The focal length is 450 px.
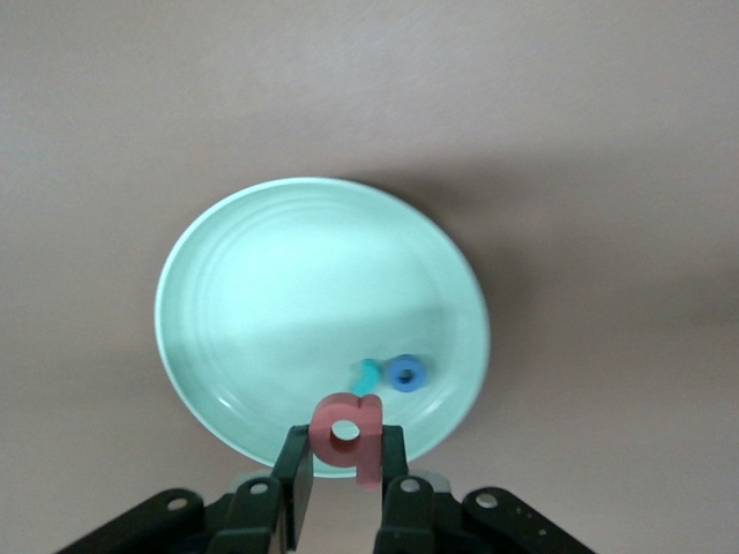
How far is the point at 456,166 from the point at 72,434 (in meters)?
0.335

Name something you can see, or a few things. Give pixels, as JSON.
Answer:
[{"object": "pink foam letter", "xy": [349, 433]}]

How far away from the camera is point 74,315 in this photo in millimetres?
297

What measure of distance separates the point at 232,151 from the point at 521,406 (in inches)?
9.56

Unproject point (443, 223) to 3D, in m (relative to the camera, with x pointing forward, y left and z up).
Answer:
(0.260, -0.041, 0.034)

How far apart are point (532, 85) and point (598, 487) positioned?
0.899 feet

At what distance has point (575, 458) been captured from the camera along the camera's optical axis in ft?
1.014

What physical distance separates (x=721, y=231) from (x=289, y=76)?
256 mm

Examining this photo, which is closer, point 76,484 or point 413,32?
point 413,32

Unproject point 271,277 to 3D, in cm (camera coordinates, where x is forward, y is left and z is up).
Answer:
(27.0, 6.1, 0.3)

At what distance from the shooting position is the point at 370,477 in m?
0.151

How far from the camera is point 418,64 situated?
23.2cm

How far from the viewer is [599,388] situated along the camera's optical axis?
29.0 centimetres

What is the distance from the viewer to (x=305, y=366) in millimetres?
289

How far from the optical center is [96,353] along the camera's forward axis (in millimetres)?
306

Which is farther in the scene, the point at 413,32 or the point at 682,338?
the point at 682,338

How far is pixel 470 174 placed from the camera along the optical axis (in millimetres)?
250
